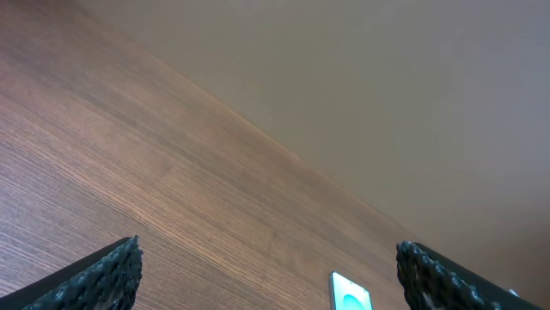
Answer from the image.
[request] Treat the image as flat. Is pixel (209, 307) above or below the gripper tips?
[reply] below
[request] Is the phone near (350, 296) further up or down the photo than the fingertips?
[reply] down
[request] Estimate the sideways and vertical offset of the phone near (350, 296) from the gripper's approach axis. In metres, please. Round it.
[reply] right 0.10 metres / down 0.26 metres
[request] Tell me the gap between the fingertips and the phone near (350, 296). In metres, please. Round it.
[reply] 0.33 metres
